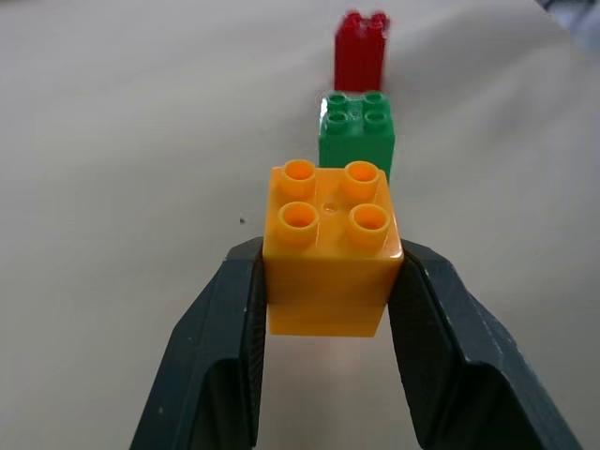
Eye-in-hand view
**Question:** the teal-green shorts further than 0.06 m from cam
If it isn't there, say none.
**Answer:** none

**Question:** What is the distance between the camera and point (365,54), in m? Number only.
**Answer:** 0.230

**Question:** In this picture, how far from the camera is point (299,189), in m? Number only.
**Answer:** 0.095

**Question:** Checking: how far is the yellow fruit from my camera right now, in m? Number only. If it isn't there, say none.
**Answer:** none

